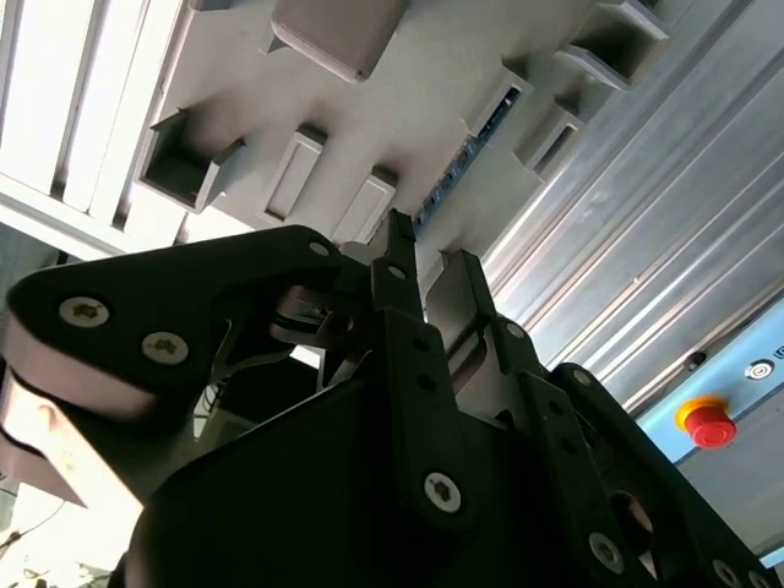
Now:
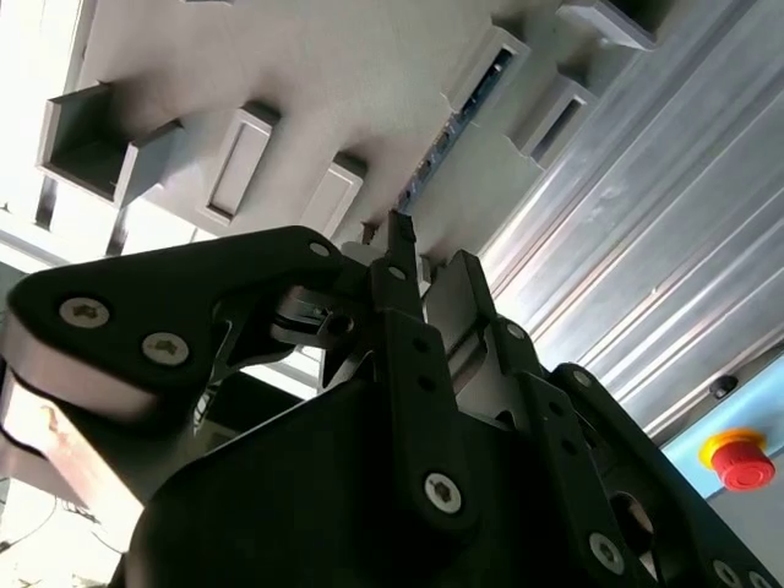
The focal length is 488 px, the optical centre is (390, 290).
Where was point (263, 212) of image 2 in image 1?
[310, 216]
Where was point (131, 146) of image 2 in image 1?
[213, 164]
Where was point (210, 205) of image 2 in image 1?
[266, 210]
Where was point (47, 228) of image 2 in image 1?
[121, 230]
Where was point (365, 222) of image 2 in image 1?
hidden
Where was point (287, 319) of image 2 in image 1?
on the gripper
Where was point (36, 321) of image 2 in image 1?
on the gripper
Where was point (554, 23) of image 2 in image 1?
[551, 64]
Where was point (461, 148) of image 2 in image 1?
[476, 163]
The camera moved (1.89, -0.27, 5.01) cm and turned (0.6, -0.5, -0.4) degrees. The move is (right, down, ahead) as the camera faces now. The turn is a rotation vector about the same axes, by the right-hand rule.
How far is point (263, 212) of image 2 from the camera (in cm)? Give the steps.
Match in image 1: (310, 216)
Lens distortion: small
With the camera's turn undone = (310, 216) rotated by (-0.6, 0.5, 0.4) degrees = (315, 221)
Parallax in x = 315 - 263 = 52 px
Pixels from centre = 315 - 390 = -75 px
Depth = (focal length × move right - pixels from centre × move ahead) / parallax = (488 × 1.89 - (-75) × 5.01) / 52 = (922.32 - (-375.75)) / 52 = 1298.07 / 52 = 25.0 cm
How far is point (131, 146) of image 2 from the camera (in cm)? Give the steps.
Match in image 1: (213, 164)
Lens distortion: small
With the camera's turn undone = (213, 164) rotated by (-0.6, 0.5, 0.4) degrees = (219, 169)
Parallax in x = 219 - 131 = 88 px
Pixels from centre = 219 - 390 = -171 px
Depth = (focal length × move right - pixels from centre × move ahead) / parallax = (488 × 1.89 - (-171) × 5.01) / 88 = (922.32 - (-856.71)) / 88 = 1779.03 / 88 = 20.2 cm
